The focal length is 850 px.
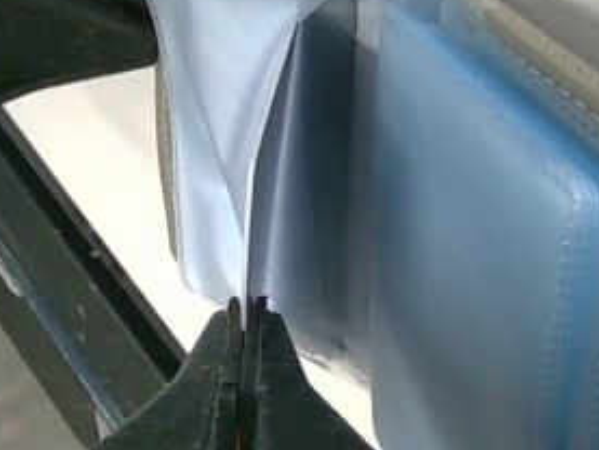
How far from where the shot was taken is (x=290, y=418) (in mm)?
94

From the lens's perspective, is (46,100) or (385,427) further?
(46,100)

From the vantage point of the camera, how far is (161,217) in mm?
244

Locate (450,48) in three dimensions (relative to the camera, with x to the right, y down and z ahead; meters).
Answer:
(0.022, -0.026, 0.125)

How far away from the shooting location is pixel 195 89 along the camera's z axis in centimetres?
17.6

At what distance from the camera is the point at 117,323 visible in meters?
0.31

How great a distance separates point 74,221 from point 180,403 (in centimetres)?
23.5

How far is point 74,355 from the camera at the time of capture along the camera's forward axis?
1.171 ft

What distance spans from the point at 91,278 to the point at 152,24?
149mm

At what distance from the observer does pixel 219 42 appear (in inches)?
6.48

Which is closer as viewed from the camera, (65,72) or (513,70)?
(513,70)

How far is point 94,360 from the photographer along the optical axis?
0.34 metres

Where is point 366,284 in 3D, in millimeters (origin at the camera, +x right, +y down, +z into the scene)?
(13, 12, 169)

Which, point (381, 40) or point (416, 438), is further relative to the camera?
point (416, 438)

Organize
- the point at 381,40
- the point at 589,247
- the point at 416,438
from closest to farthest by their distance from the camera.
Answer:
the point at 589,247 < the point at 381,40 < the point at 416,438

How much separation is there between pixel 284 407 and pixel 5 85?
0.13 metres

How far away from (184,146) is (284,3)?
4.9cm

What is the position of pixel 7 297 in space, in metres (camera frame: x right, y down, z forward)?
(-0.137, 0.034, 0.394)

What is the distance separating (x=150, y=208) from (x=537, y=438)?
14.8 cm

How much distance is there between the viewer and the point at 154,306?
0.27 metres

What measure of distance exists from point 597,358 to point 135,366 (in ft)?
0.75

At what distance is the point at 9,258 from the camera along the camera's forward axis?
1.209ft

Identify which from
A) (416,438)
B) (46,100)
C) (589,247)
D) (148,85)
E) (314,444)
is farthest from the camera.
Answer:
(46,100)
